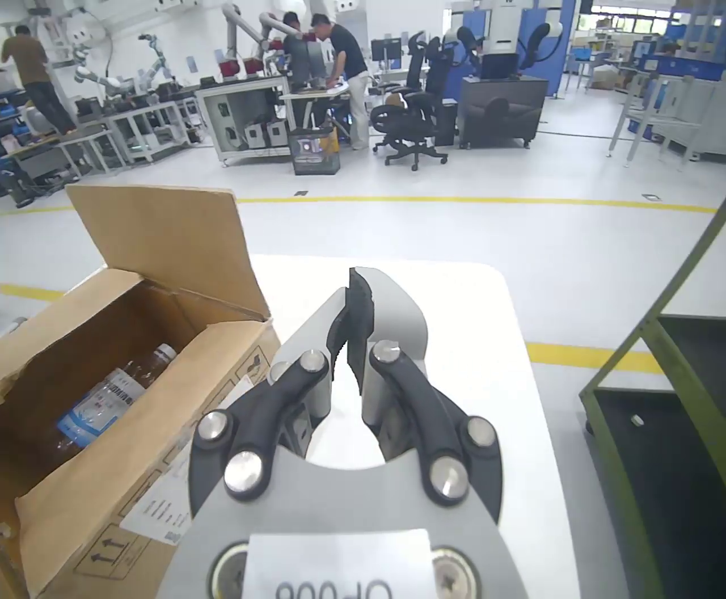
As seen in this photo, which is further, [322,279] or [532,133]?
[532,133]

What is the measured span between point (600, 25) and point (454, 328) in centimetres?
742.6

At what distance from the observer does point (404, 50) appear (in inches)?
160.83

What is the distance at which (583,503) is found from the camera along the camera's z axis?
0.673 meters

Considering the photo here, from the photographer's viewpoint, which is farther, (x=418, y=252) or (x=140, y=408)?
(x=418, y=252)

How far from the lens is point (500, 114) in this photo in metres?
2.716

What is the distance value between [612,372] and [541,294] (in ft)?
1.456

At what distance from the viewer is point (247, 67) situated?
3154 mm

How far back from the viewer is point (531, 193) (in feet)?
6.655

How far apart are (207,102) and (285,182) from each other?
143.0cm

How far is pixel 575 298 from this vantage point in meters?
1.217

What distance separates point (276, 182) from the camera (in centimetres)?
272.7

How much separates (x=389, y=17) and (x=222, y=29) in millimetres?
2932

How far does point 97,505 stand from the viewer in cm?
16.6

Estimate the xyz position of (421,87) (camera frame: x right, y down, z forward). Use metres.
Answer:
(0.738, -2.147, 2.722)

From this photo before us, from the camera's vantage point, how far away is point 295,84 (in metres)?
2.742

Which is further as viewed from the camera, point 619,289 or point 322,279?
point 619,289

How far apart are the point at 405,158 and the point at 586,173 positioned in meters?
1.679

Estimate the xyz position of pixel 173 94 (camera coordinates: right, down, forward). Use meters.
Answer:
(-2.855, -3.211, 4.166)

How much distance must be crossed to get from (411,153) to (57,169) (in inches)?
209.10

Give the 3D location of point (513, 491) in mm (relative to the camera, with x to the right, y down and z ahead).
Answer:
(171, 208, 269)

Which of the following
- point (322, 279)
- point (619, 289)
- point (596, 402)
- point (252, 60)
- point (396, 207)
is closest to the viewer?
point (322, 279)

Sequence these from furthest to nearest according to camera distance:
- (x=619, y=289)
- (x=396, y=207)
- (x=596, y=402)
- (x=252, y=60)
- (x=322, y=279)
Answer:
(x=252, y=60), (x=396, y=207), (x=619, y=289), (x=596, y=402), (x=322, y=279)
